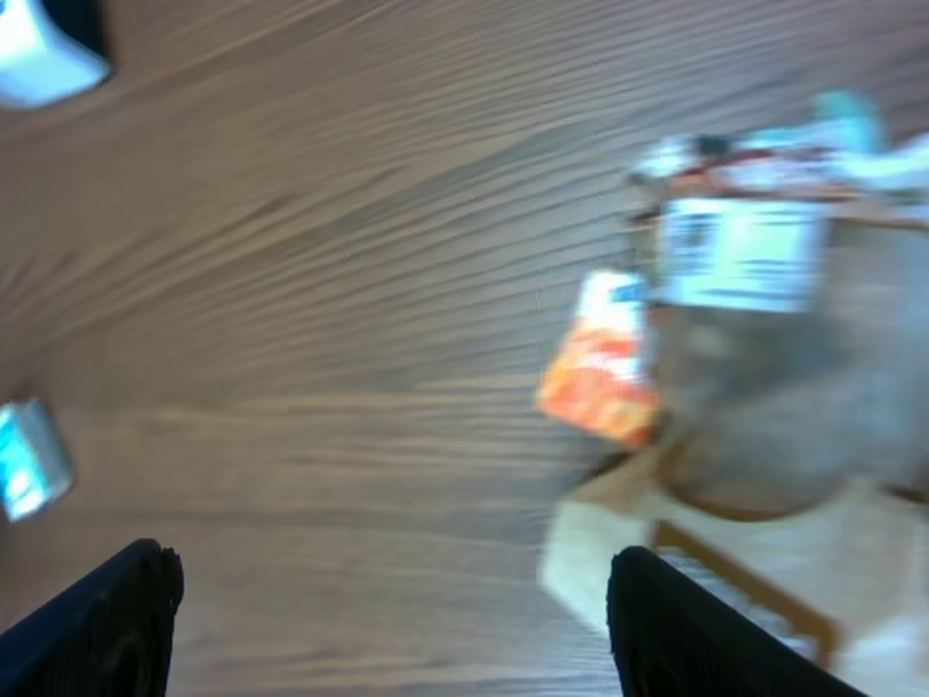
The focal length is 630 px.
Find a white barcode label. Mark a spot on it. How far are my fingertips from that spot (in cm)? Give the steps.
Where the fingertips would meet: at (405, 576), depth ≈ 9.5 cm
White barcode label: at (742, 244), depth ≈ 21.6 cm
Forward = object depth − fingertip depth = 21.6 − 9.5 = 12.1 cm
Right of the fingertips ≈ 11.6 cm
Down from the fingertips ≈ -7.0 cm
Distance = √(forward² + right² + down²) = √(12.1² + 11.6² + (-7.0)²) = 18.2 cm
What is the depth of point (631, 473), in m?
0.268
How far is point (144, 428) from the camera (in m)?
0.439
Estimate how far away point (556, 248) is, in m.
0.313
